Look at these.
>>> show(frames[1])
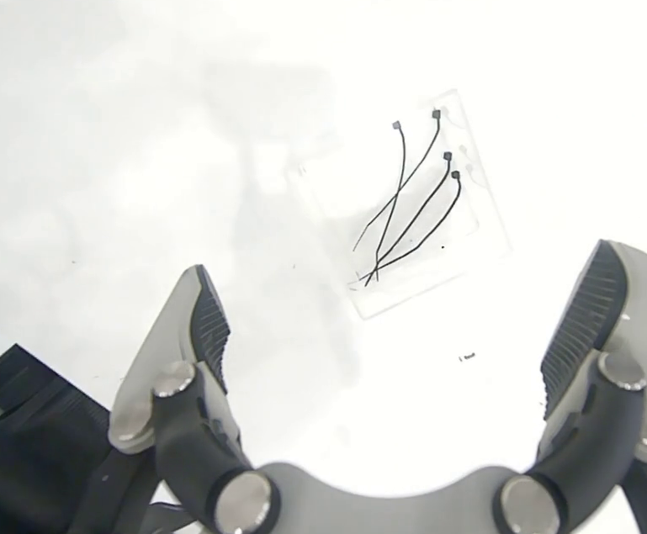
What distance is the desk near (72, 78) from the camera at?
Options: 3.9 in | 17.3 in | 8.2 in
8.2 in
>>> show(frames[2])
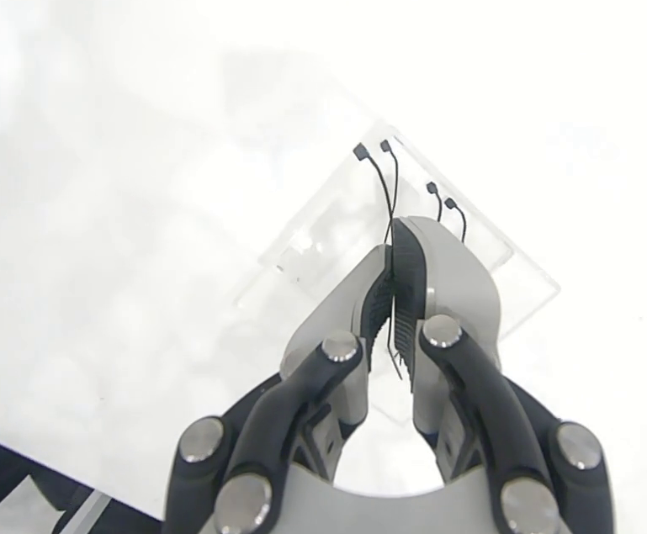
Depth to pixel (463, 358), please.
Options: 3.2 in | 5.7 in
3.2 in
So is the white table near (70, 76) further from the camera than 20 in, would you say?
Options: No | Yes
No
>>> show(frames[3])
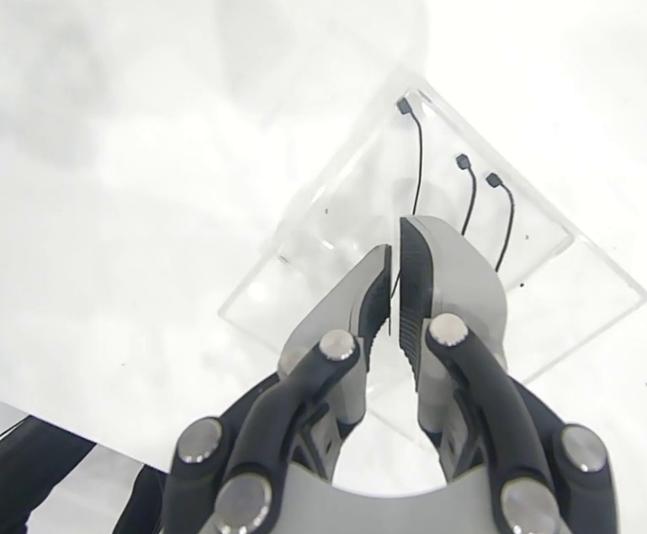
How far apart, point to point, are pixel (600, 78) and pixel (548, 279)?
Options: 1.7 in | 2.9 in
2.9 in
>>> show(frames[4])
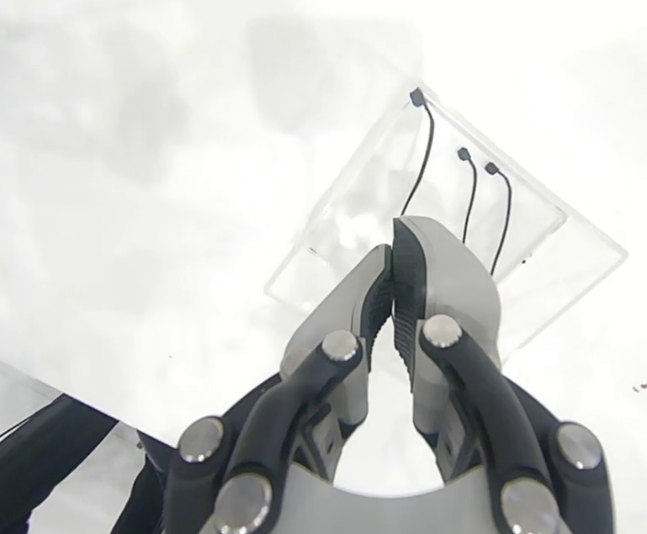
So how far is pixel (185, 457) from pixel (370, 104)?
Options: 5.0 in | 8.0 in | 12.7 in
5.0 in
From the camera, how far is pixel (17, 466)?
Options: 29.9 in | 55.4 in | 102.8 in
29.9 in
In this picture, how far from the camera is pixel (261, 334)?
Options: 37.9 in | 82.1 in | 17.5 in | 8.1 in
8.1 in
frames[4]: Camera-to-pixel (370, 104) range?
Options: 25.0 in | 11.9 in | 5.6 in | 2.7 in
5.6 in
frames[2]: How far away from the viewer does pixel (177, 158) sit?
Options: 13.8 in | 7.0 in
7.0 in
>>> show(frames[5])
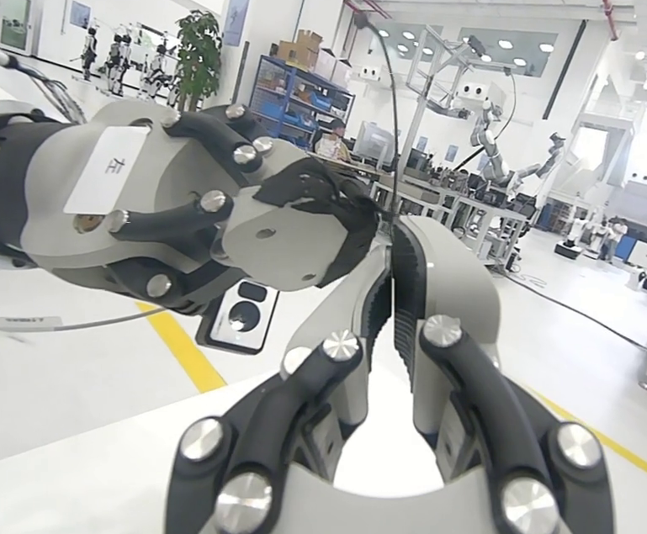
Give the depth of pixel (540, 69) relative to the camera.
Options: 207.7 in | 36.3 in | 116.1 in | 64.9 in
207.7 in
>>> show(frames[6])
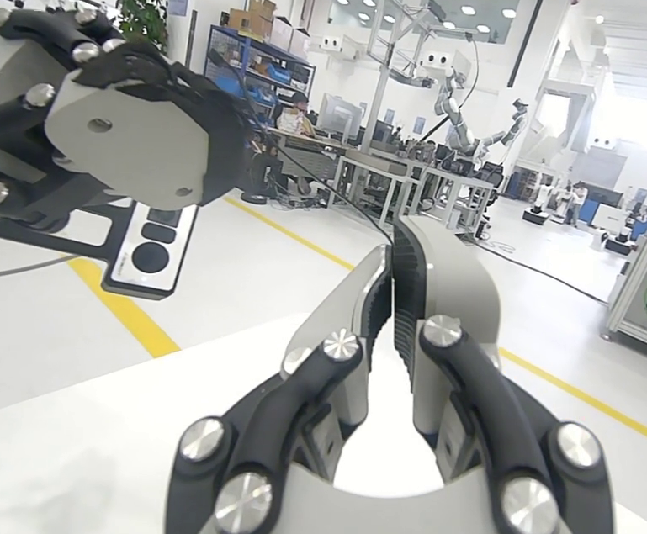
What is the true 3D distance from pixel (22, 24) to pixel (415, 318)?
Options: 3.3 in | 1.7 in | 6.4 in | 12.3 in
6.4 in
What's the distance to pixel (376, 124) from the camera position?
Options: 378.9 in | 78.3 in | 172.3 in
172.3 in
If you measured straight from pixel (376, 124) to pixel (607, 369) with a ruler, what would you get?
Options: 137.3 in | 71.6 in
137.3 in
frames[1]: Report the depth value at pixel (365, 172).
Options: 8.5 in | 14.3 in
8.5 in
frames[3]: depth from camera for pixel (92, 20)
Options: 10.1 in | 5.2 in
5.2 in
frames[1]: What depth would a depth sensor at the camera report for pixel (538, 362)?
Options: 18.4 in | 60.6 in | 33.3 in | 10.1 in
10.1 in
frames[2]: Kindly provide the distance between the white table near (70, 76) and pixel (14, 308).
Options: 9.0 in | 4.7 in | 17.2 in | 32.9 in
4.7 in
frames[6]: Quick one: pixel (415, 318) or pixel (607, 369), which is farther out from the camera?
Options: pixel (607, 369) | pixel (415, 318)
pixel (607, 369)
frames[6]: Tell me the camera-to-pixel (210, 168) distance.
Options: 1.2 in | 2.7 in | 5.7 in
5.7 in
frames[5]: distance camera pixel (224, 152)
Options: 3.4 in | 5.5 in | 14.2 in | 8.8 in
5.5 in
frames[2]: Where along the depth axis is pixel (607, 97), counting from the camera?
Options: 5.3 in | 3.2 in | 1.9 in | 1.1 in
5.3 in
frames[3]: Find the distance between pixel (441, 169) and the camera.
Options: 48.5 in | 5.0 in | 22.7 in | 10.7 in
5.0 in
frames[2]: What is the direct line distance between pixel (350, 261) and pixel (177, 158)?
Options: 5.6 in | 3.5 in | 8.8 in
3.5 in
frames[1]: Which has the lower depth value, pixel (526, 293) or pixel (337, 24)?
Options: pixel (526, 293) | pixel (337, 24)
pixel (337, 24)
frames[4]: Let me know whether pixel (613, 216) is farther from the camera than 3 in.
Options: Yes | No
Yes
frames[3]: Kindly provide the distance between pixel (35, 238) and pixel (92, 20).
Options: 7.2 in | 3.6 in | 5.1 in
3.6 in
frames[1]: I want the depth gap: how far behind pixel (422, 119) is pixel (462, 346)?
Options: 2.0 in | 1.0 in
2.0 in
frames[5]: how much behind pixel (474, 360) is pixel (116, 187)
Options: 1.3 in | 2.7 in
2.7 in
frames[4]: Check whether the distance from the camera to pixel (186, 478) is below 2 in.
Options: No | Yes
No
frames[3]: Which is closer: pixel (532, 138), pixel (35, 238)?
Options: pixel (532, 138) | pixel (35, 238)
pixel (532, 138)
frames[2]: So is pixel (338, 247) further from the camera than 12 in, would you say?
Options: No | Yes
No
